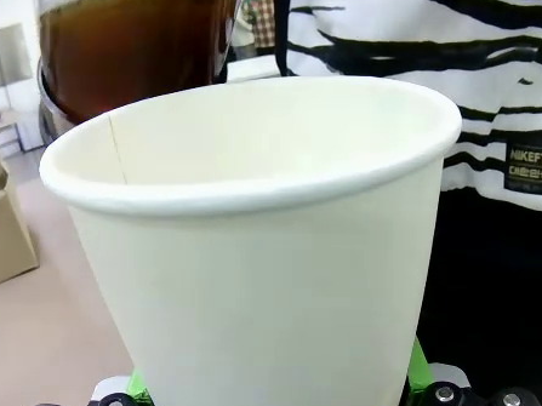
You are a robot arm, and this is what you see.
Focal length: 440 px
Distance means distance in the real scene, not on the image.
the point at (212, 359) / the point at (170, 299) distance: 0.5 inches
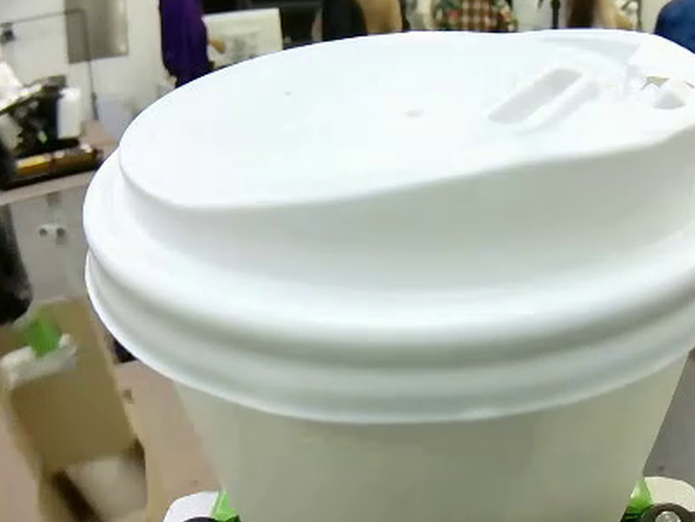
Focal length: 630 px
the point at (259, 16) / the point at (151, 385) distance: 175.8 inches
